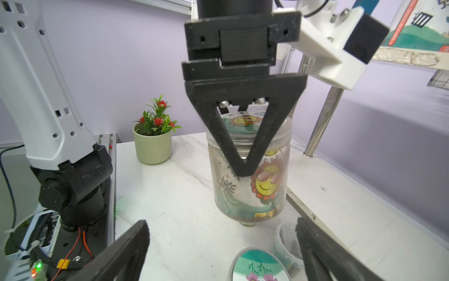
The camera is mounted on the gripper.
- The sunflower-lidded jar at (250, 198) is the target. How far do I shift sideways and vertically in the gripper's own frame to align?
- 2.5 centimeters right; 2.2 centimeters down
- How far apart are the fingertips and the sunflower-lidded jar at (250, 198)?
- 5.4 centimeters
